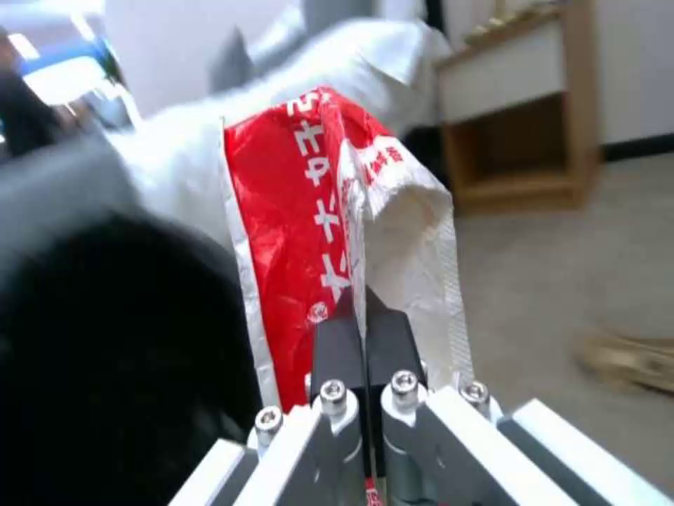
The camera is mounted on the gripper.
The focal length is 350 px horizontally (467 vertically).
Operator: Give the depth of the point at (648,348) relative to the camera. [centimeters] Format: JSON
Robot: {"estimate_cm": 51.5}
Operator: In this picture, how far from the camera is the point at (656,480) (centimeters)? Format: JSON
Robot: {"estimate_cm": 43.5}
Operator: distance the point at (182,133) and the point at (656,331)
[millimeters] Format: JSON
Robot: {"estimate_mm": 912}
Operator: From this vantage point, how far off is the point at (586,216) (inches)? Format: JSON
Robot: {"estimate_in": 37.6}
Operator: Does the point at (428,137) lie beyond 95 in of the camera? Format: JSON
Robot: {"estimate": false}
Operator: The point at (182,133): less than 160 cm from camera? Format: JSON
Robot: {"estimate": true}
